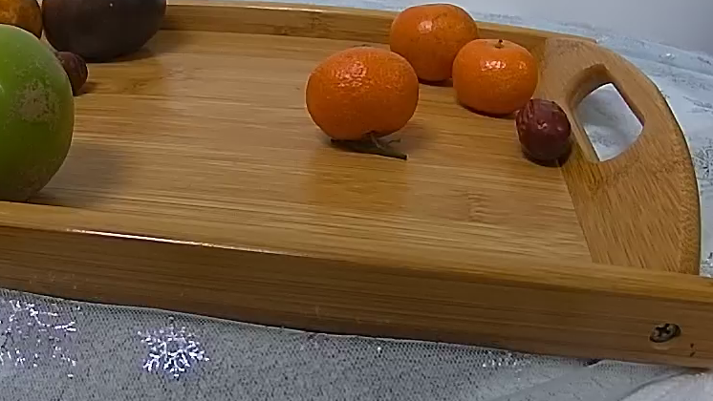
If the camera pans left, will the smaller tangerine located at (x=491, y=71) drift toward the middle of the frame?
No
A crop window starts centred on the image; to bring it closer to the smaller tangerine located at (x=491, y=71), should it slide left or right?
Right
